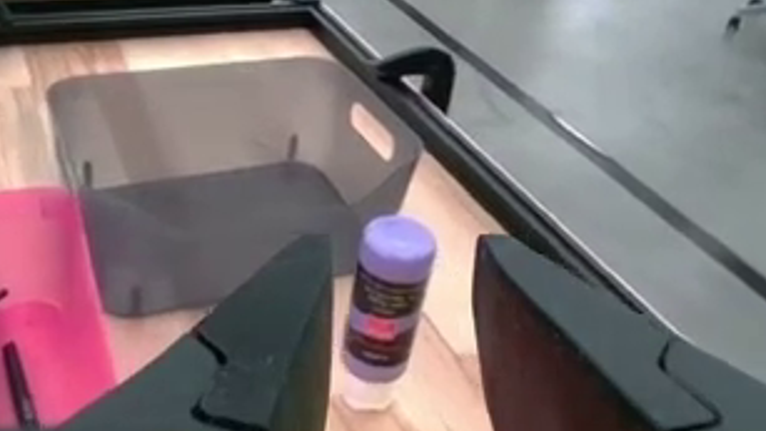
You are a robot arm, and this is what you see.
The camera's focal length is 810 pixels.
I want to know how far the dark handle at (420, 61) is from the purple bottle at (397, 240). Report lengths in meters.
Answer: About 0.359 m.
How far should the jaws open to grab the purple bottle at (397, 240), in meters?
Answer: About 0.031 m.
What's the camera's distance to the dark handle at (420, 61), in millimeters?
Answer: About 697 mm.
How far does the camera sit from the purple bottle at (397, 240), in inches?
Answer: About 14.0 in.
